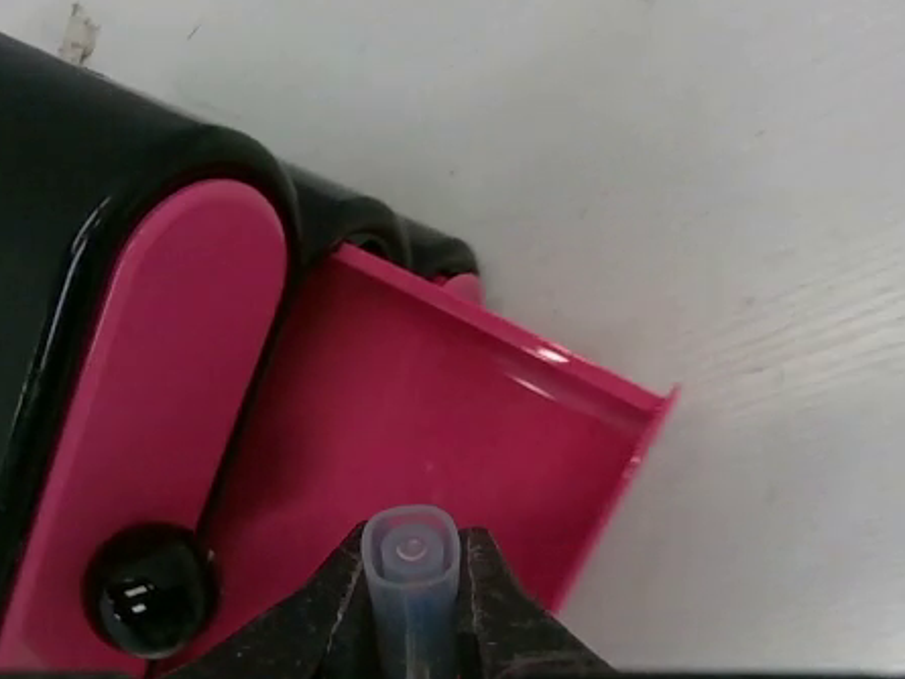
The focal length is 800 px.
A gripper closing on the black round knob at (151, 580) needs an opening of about 2.9 centimetres.
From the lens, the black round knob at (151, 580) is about 17.2 centimetres away.
